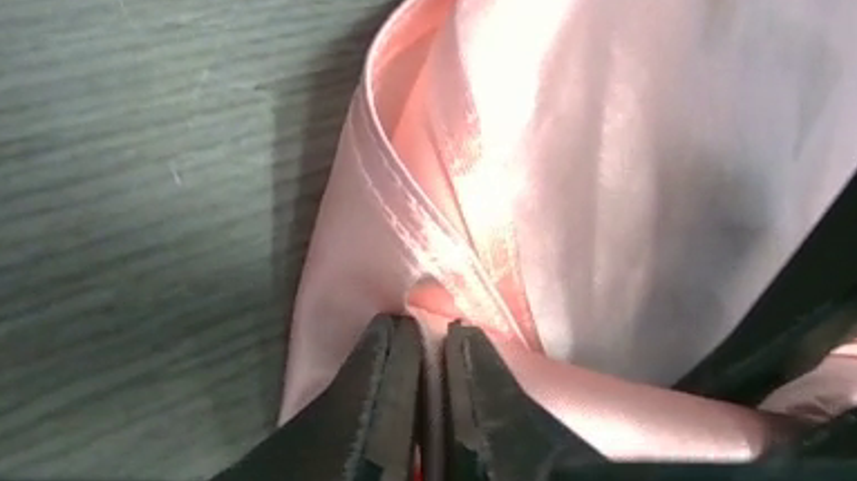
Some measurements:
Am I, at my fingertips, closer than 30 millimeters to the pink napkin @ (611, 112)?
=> No
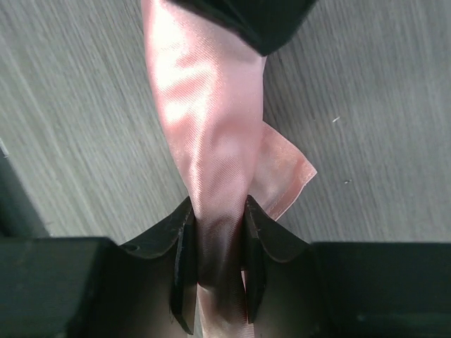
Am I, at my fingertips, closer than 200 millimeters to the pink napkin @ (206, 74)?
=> Yes
